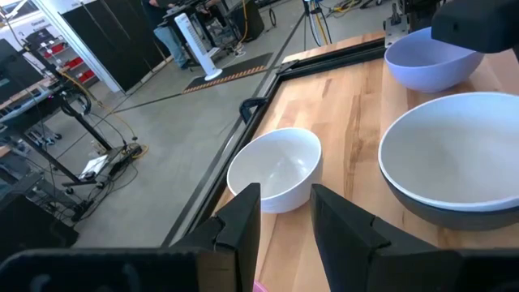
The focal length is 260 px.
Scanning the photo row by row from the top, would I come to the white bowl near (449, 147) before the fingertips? yes
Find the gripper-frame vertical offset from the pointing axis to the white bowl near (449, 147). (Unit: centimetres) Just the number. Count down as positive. 5.0
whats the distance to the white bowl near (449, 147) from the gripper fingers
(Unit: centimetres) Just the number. 30.1
